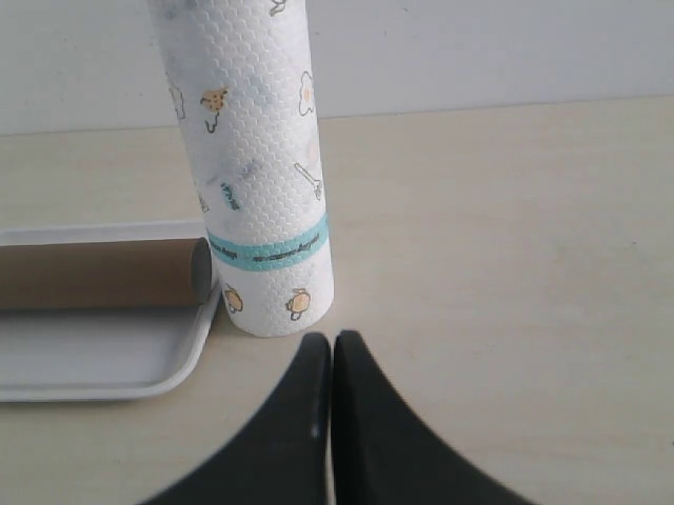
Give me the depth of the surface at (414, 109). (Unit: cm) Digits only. 66.5
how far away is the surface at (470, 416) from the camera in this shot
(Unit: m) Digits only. 0.297
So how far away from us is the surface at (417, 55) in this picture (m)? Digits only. 0.625
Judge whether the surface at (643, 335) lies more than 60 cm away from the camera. Nope.
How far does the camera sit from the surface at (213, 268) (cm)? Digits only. 42.5
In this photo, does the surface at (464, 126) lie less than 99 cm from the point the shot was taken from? Yep.
